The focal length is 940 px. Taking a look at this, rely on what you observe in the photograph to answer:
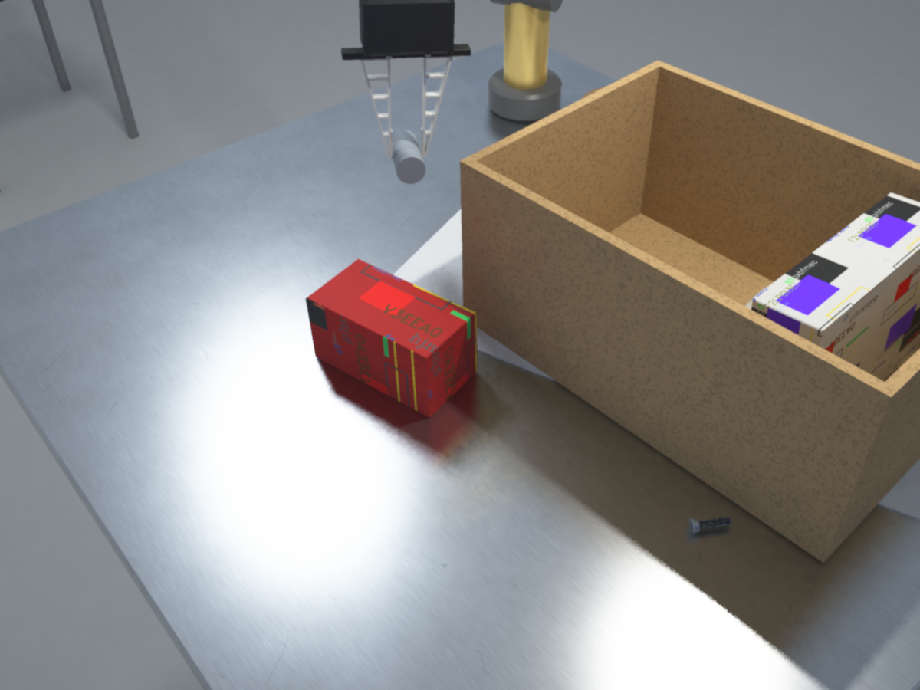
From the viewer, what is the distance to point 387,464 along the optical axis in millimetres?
760

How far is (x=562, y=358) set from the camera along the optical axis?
802 millimetres

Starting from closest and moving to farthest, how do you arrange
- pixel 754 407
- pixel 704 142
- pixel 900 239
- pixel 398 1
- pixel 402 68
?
pixel 754 407
pixel 900 239
pixel 398 1
pixel 704 142
pixel 402 68

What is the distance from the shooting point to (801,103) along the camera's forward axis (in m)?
2.57

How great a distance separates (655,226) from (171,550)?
57.9 centimetres

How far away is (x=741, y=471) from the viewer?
700 mm

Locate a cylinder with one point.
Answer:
(407, 157)

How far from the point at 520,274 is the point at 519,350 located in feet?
0.28

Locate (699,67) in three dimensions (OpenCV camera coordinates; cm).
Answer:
(69.6, -80.7, 273.8)

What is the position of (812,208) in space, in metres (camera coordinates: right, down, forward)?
(0.315, -0.123, 0.844)

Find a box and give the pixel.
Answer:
(393, 336)

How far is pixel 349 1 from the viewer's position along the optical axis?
10.287ft

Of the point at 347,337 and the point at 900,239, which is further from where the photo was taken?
the point at 347,337

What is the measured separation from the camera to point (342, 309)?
2.616 ft

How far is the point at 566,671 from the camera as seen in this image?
2.047 ft

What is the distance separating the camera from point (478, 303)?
2.815 feet

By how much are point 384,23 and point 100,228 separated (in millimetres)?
418

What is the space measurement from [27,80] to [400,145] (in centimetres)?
230.2

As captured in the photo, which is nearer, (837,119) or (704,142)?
(704,142)
